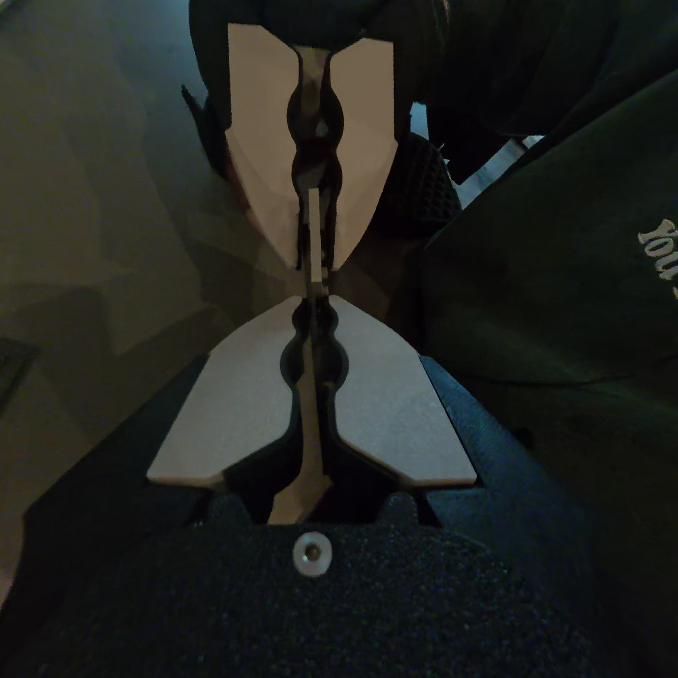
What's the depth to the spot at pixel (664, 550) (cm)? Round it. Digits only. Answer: 16
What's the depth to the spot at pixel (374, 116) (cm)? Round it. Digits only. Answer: 13
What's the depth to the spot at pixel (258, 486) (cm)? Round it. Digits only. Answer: 7
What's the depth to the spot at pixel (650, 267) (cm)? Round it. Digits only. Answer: 19
